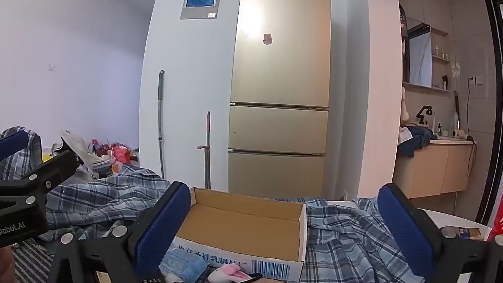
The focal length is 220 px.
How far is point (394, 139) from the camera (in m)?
1.253
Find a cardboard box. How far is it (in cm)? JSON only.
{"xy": [258, 234], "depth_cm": 34.9}
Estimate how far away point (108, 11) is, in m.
2.131
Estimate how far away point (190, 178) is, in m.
1.657
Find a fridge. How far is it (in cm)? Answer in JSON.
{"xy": [280, 80], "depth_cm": 113.9}
